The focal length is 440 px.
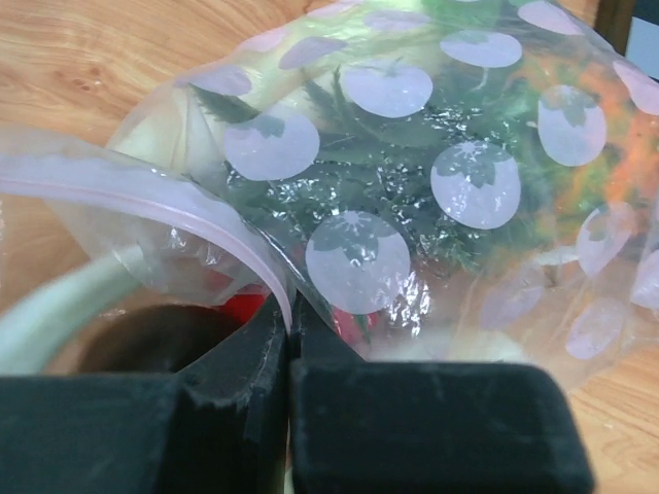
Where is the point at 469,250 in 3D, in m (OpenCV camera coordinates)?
(0.035, 0.001, 0.114)

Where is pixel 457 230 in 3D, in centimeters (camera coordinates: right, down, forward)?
(3.2, -0.4, 11.3)

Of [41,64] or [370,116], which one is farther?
[41,64]

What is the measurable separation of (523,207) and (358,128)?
0.048 m

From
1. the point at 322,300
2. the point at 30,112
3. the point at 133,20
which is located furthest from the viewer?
the point at 133,20

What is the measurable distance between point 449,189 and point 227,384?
0.240ft

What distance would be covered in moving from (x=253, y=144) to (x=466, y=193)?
57 mm

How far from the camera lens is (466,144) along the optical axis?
0.389ft

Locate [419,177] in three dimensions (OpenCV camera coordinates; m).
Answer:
(0.023, -0.018, 0.115)

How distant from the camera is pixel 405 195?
0.113 meters

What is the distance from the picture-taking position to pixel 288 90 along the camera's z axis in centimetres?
12.8

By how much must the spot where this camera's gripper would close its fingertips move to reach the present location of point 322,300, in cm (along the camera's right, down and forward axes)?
(1.0, -0.5, -4.3)

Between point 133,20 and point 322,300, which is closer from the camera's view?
point 322,300

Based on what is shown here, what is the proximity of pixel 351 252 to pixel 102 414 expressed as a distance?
8.0cm

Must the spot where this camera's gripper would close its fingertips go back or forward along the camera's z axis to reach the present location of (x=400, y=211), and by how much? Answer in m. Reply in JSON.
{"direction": "back", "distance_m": 0.037}

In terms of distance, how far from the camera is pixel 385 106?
0.121 metres

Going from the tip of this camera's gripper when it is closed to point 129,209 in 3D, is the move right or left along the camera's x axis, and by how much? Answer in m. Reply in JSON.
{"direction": "left", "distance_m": 0.033}

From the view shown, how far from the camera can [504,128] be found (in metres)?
0.122

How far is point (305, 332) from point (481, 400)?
2.81 inches

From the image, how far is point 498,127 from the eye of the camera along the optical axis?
0.122 meters

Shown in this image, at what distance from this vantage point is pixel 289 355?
3.85 inches

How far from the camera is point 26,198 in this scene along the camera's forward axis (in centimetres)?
21.6

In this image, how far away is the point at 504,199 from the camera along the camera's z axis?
116 mm

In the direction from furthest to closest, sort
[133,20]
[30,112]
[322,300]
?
1. [133,20]
2. [30,112]
3. [322,300]

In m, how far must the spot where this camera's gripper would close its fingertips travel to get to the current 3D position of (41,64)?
0.207

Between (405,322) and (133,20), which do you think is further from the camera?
(133,20)

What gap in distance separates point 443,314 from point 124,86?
0.710 ft
